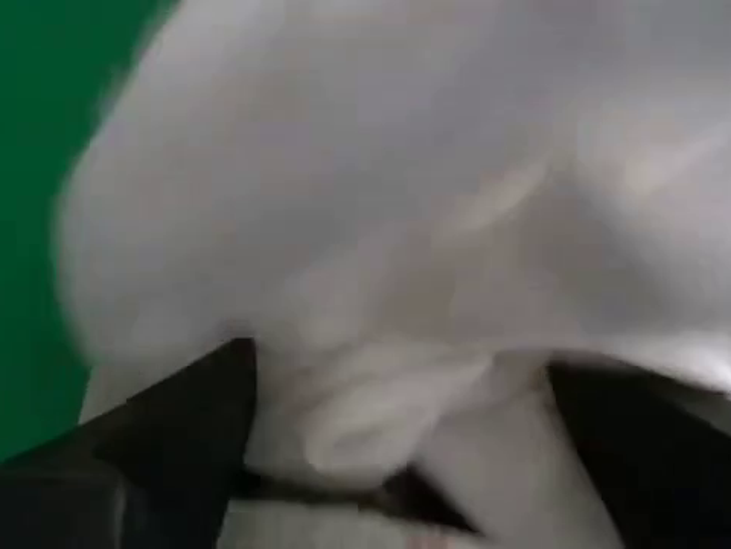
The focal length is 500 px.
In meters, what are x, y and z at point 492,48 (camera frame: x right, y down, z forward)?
(0.029, -0.053, 0.114)

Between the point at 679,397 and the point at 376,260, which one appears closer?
the point at 679,397

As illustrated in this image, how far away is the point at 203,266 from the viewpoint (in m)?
0.12

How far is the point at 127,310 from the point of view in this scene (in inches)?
4.89

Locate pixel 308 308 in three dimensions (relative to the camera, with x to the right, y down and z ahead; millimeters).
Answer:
(-13, 8, 112)

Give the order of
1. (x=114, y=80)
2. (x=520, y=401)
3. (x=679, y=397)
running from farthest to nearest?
(x=114, y=80), (x=520, y=401), (x=679, y=397)

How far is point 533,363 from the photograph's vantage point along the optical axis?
0.10 meters

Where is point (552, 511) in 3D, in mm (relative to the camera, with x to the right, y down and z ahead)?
(34, 44, 90)

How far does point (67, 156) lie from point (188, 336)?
9.7 cm

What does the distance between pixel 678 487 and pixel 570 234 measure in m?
0.05

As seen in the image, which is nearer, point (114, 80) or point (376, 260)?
point (376, 260)

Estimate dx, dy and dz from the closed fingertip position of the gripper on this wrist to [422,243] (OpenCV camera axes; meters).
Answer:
(0.003, -0.026, 0.003)

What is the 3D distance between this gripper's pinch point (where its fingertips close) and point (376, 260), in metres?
0.02

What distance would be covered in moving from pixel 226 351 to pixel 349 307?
1.15 inches

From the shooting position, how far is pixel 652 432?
7.6 cm

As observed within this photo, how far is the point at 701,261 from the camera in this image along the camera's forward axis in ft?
0.32

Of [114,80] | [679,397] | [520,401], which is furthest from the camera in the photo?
[114,80]

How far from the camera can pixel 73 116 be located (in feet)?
0.57

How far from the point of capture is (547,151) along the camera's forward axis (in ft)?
0.35

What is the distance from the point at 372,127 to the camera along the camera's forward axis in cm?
11.7

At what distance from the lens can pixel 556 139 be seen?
0.11 metres

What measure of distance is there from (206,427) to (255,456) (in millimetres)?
23

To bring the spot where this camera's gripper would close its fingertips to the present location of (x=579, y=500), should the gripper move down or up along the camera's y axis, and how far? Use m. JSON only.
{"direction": "down", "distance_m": 0.022}

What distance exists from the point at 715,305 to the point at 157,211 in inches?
4.98

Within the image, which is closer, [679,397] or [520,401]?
[679,397]

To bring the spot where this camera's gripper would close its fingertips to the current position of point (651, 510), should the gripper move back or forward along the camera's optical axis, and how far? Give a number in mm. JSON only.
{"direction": "back", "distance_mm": 33}

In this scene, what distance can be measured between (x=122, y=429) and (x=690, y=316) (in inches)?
4.01
